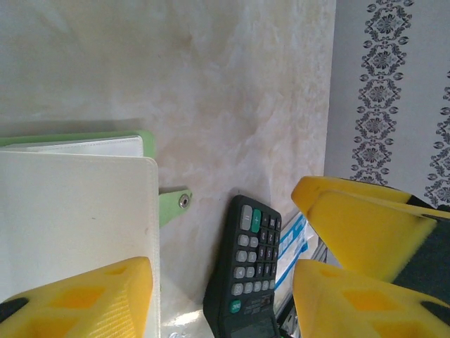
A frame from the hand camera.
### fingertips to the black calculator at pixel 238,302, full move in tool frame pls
Shift 14 millimeters right, 138 millimeters down and 98 millimeters forward.

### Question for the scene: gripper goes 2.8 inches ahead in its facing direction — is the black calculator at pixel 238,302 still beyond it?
Yes

